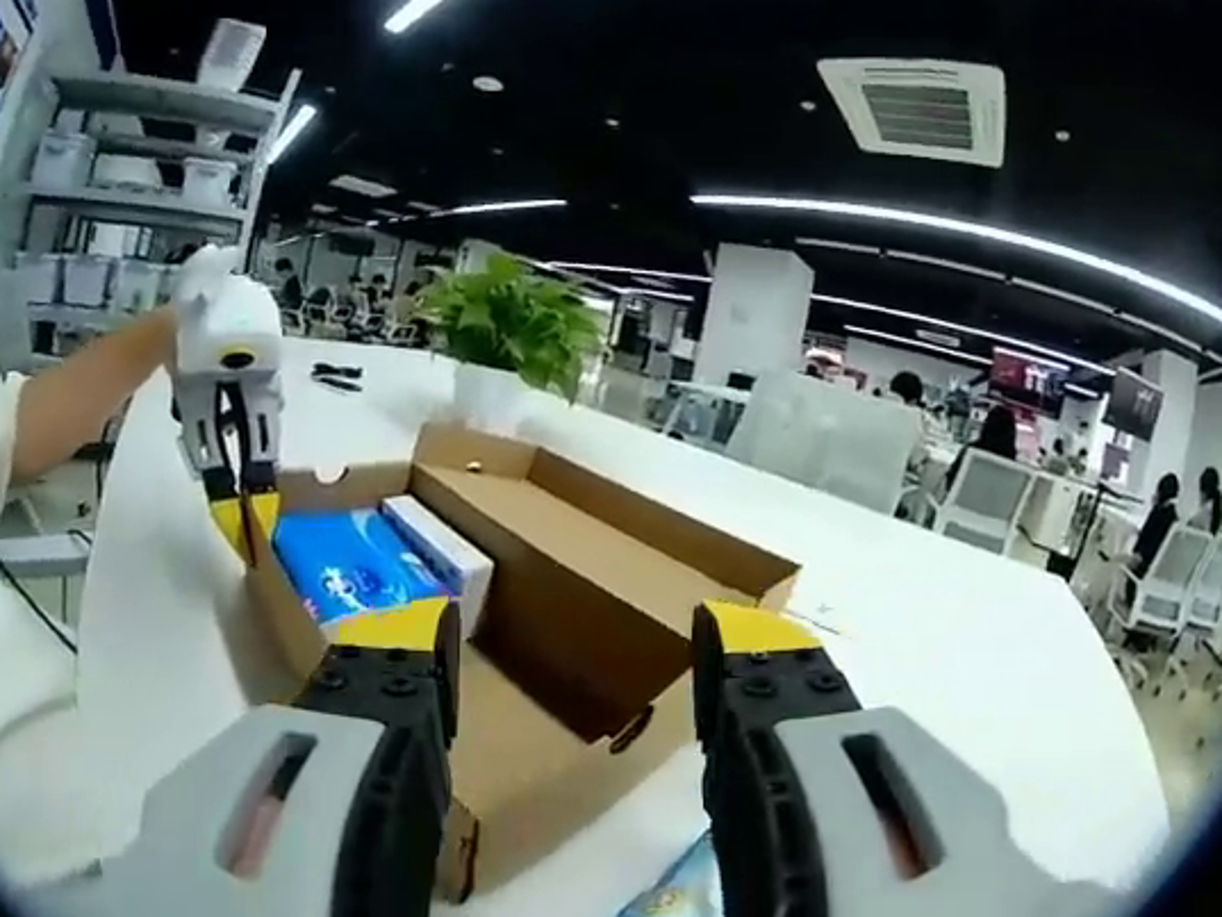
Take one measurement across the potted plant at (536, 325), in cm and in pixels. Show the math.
Actual size ≈ 24.9 cm
Edge pixels: (458, 361), (583, 305)
Size in pixels = √((583 − 458)² + (361 − 305)²) = 137 px
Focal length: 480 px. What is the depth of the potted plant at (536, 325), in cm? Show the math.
Distance from the camera = focal length × actual size ÷ size in pixels = 480 × 24.9 ÷ 137 = 87.2 cm
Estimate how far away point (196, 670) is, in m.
0.19
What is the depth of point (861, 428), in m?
0.98
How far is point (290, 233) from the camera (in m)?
4.83
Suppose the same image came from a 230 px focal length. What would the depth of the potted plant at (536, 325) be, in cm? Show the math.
Distance from the camera = focal length × actual size ÷ size in pixels = 230 × 24.9 ÷ 137 = 41.8 cm
